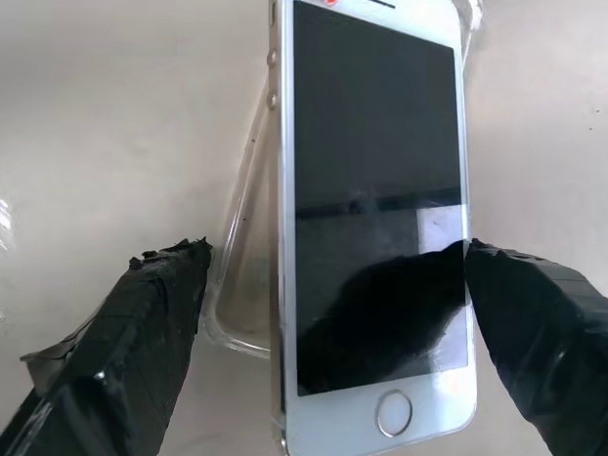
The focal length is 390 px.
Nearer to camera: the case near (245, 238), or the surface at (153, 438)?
the surface at (153, 438)
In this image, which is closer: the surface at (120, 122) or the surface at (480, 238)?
the surface at (120, 122)
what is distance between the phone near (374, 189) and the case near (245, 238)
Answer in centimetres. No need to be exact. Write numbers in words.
four centimetres
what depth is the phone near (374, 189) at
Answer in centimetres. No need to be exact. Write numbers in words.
nine centimetres
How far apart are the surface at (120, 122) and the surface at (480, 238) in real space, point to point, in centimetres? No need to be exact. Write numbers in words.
eleven centimetres
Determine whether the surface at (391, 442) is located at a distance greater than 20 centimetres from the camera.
no
